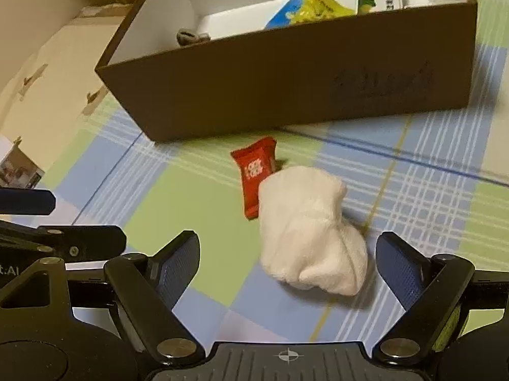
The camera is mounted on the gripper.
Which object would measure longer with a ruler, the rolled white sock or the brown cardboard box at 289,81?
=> the brown cardboard box
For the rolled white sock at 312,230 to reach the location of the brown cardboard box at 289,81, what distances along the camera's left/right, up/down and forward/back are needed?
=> 0.015 metres to the left; 0.112 metres up; 0.081 metres forward
